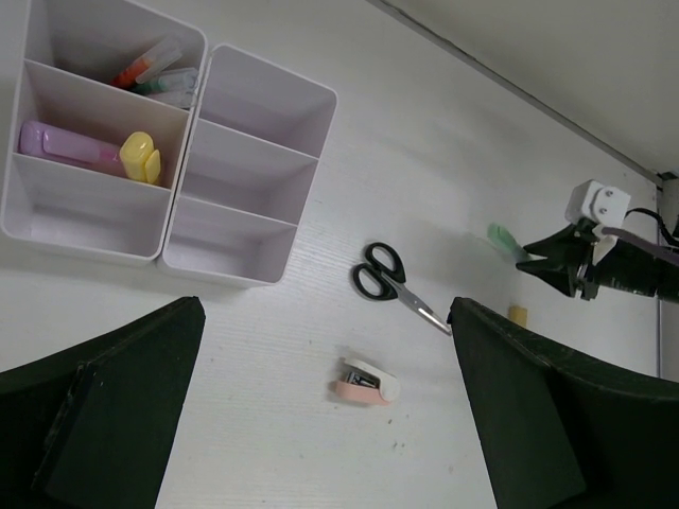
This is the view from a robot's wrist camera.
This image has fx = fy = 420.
Compare the purple highlighter near <64, 146> and the yellow highlighter near <141, 158>: which is nearer the fingertips?

the yellow highlighter

I need to know whether the pink-white eraser block near <368, 385> is less than 70 centimetres from the hand's fingertips. Reply YES or NO.

YES

State the lateral offset of the white organiser tray near <196, 118> with respect to the gripper tips. I need it in centimetres.

9.2 centimetres to the left

